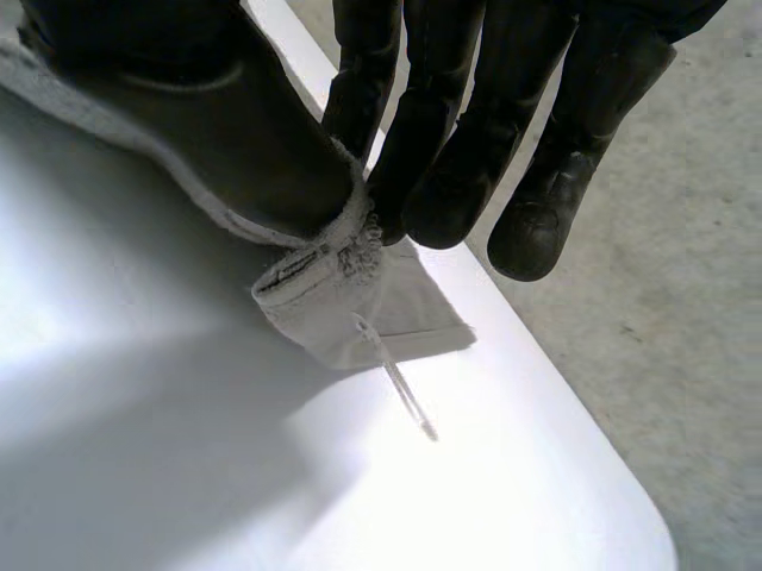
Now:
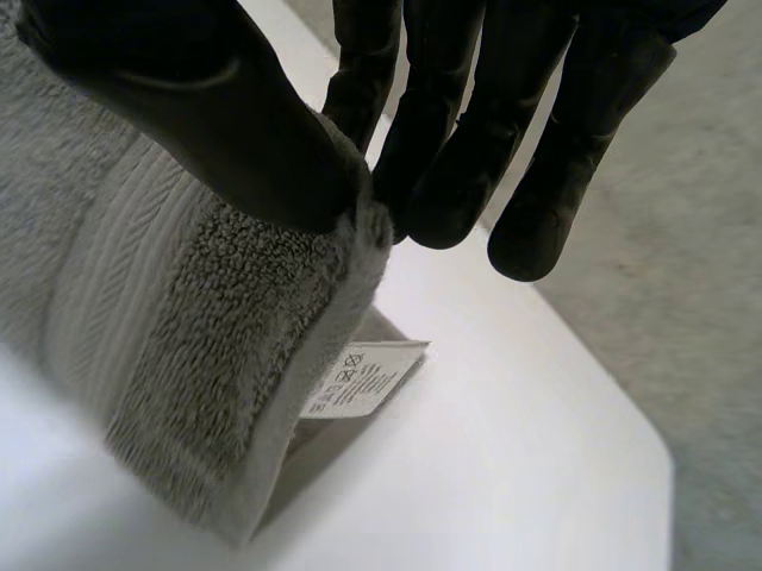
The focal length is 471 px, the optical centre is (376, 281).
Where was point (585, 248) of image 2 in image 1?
[594, 307]
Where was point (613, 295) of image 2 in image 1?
[620, 358]
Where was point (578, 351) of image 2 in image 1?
[581, 414]
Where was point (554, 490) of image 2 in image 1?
out of view
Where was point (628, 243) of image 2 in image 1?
[639, 306]
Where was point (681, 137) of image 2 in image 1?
[702, 205]
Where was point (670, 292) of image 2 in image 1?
[680, 360]
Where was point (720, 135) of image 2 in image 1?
[741, 207]
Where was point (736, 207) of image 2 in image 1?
[753, 281]
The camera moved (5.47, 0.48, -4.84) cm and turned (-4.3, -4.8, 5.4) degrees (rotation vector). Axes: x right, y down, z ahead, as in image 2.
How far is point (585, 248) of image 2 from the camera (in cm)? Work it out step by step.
In image 1: (594, 307)
Lens distortion: small
With the camera's turn undone = (594, 307) rotated by (4.3, 4.8, -5.4) degrees = (644, 249)
Shift in x = 644 − 585 = 59 px
Pixels from centre = 644 − 376 = 268 px
Depth = (focal length × move right − pixels from centre × move ahead) / shift = (471 × 5.47 − 268 × (-4.84)) / 59 = (2576.37 − (-1297.12)) / 59 = 3873.49 / 59 = 65.7 cm
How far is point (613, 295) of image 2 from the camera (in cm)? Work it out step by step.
In image 1: (620, 358)
Lens distortion: small
With the camera's turn undone = (620, 358) rotated by (4.3, 4.8, -5.4) degrees = (675, 299)
Shift in x = 675 − 613 = 62 px
Pixels from centre = 675 − 376 = 299 px
Depth = (focal length × move right − pixels from centre × move ahead) / shift = (471 × 5.47 − 299 × (-4.84)) / 62 = (2576.37 − (-1447.16)) / 62 = 4023.53 / 62 = 64.9 cm
